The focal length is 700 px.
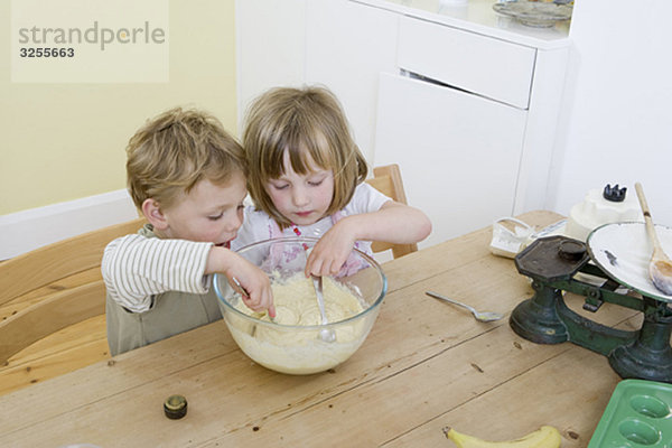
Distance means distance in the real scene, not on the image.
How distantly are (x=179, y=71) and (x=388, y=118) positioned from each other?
3.90 ft

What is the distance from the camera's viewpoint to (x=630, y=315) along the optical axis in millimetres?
1223

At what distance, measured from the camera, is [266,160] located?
1.26 m

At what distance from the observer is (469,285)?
4.23ft

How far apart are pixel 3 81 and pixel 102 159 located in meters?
0.49

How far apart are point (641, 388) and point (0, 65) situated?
2486 mm

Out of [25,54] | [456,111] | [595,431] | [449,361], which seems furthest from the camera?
[25,54]

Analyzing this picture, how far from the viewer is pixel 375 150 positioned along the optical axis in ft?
7.98

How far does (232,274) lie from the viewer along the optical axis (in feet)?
3.36

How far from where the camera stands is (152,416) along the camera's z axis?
36.9 inches

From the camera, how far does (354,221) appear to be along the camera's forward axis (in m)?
1.25

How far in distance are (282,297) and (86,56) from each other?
2.08 metres

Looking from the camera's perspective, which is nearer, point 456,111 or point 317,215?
point 317,215

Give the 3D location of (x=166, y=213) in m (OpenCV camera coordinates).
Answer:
(-0.30, -0.02, 1.22)

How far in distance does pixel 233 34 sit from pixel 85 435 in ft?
8.36

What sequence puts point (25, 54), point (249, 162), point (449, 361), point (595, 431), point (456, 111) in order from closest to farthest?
point (595, 431) → point (449, 361) → point (249, 162) → point (456, 111) → point (25, 54)

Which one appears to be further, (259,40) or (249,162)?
(259,40)

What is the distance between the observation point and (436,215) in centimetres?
226

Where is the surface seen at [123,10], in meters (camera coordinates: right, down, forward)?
(-0.87, -0.88, 2.88)

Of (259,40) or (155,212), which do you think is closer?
(155,212)

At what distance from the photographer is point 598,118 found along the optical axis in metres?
1.84

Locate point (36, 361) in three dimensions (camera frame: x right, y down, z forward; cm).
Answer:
(-93, 43, 218)

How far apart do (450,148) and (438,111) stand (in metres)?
0.12
